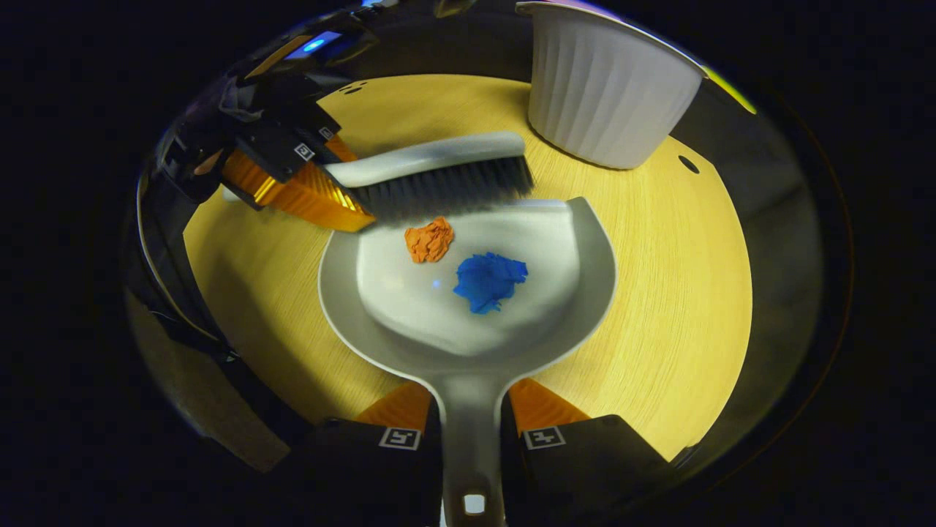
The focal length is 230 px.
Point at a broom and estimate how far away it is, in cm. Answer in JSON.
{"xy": [445, 192], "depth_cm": 15.5}
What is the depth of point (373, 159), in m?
0.13
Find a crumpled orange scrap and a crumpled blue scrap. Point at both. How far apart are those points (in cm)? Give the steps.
Crumpled orange scrap: at (428, 239), depth ≈ 17.7 cm
Crumpled blue scrap: at (487, 281), depth ≈ 16.5 cm
Gap across the image ≈ 5.7 cm
Depth gap = 17.7 − 16.5 = 1.2 cm
Straight-line distance = √(gap across the image² + depth gap²) = √(5.7² + 1.2²) = 5.8 cm
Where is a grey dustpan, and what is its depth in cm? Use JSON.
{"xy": [577, 293], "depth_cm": 15.5}
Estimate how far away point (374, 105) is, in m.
0.33
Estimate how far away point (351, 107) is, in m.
0.34
